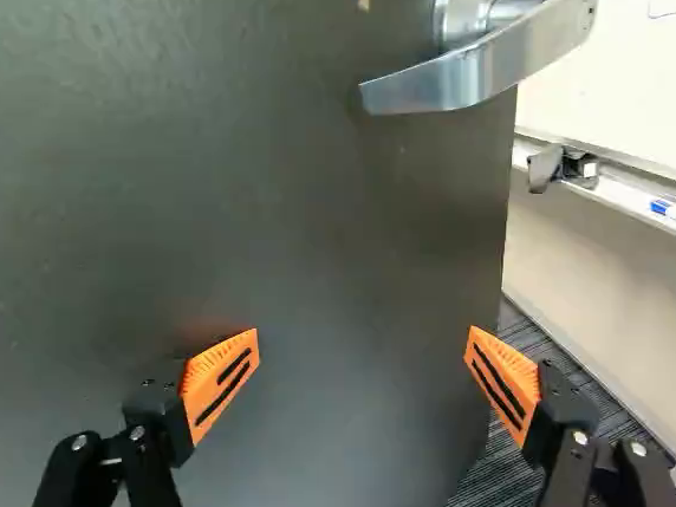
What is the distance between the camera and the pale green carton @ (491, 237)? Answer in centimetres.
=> This photo doesn't show any pale green carton.
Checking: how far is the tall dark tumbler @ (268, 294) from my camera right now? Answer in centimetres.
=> I can't find the tall dark tumbler in this picture.
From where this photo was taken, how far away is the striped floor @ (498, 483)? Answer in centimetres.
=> About 71.5 centimeters.
